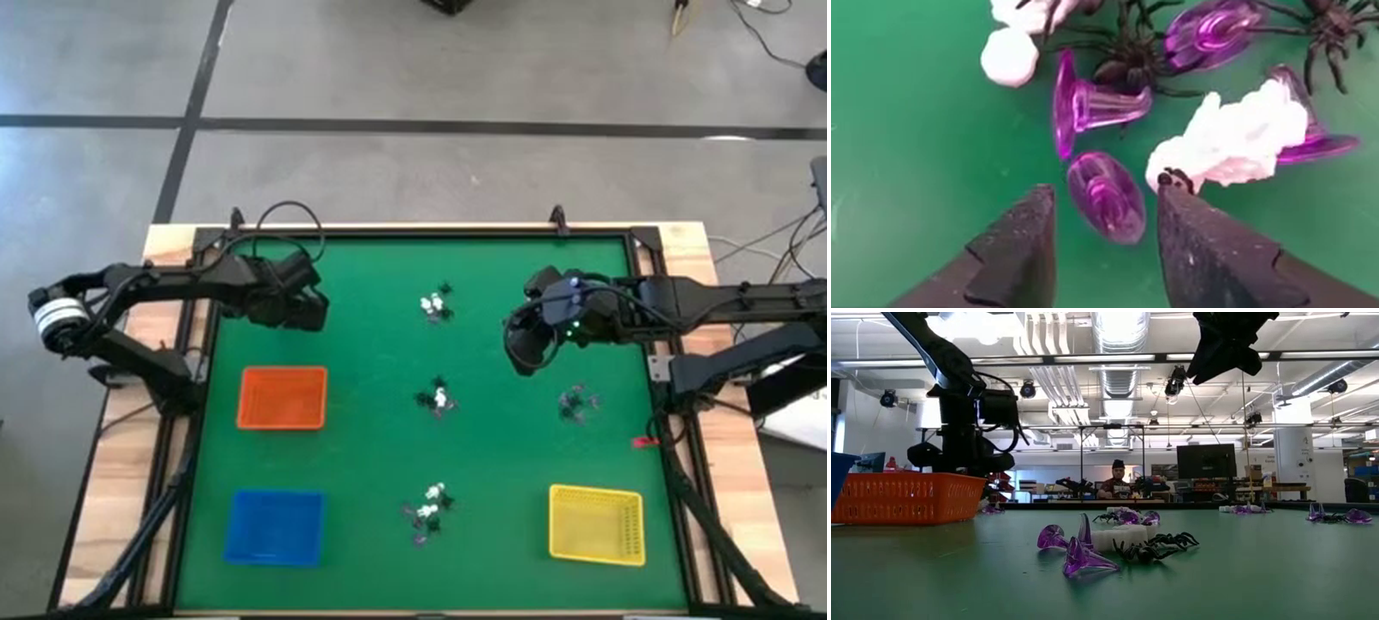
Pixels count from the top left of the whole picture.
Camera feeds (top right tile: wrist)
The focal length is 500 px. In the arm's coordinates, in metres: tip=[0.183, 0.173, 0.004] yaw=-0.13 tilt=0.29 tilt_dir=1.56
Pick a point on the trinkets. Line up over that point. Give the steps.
Trinkets: pixel (1216, 31)
Spot straight below the gripper: (1108, 203)
Gap right in the image ≈ 0.023 m
Gap up in the image ≈ 0.039 m
Image right, in the arm's axes = (cos(yaw), sin(yaw)) = (cos(-0.13), sin(-0.13)) = (0.992, -0.130)
Image up, in the arm's axes = (-sin(yaw), cos(yaw)) = (0.130, 0.992)
Move = gap right · image right + gap up · image up = 0.023 · (0.992, -0.130) + 0.039 · (0.130, 0.992) = (0.028, 0.036) m
Target = tip + move = (0.183, 0.173) + (0.028, 0.036) = (0.211, 0.209) m
Length of the move = √(0.028² + 0.036²) = 0.046 m
Lined up already (within 0.02 m)? 0.046 ≥ 0.02, so no
